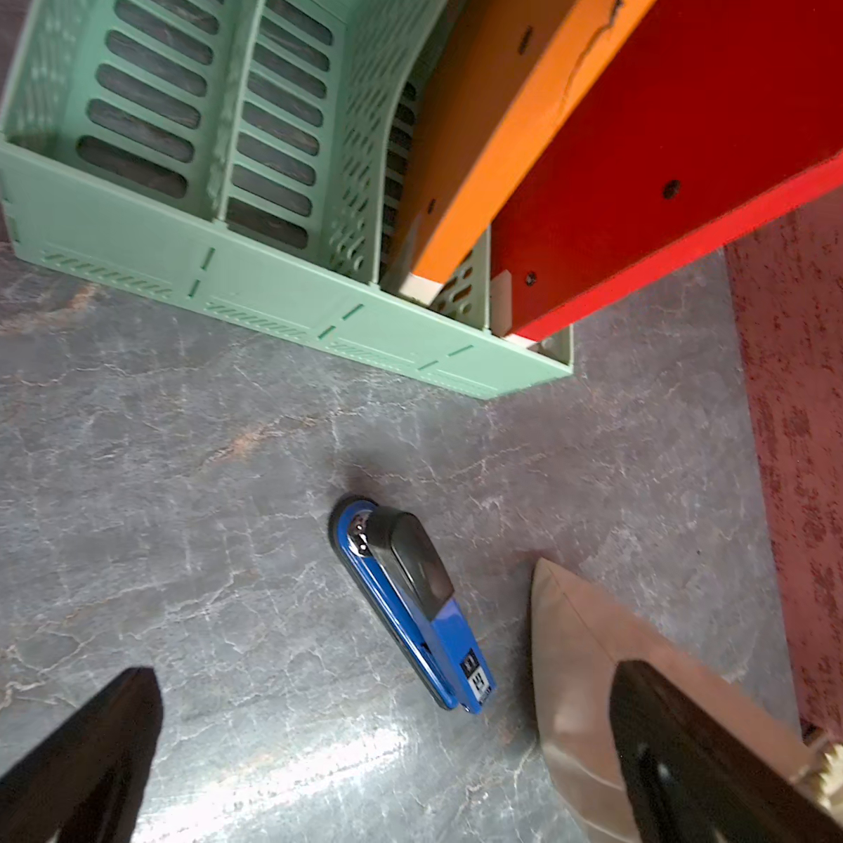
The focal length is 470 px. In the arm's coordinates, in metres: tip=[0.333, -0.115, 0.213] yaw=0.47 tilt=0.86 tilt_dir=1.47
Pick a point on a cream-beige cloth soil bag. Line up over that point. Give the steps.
Cream-beige cloth soil bag: pixel (589, 634)
Going straight down, the gripper lands at: (192, 588)
Gap right in the picture ≈ 0.262 m
Gap up in the picture ≈ -0.039 m
Picture right, in the arm's axes = (cos(yaw), sin(yaw)) = (cos(0.47), sin(0.47)) = (0.892, 0.453)
Picture up, in the arm's axes = (-sin(yaw), cos(yaw)) = (-0.453, 0.892)
Move = gap right × picture right + gap up × picture up = 0.262 × (0.892, 0.453) + (-0.039) × (-0.453, 0.892) = (0.251, 0.084) m
New position = tip + move = (0.333, -0.115) + (0.251, 0.084) = (0.584, -0.031) m
Distance to move = √(0.251² + 0.084²) = 0.265 m
Lined up before moving (within 0.02 m)? 0.265 ≥ 0.02, so no
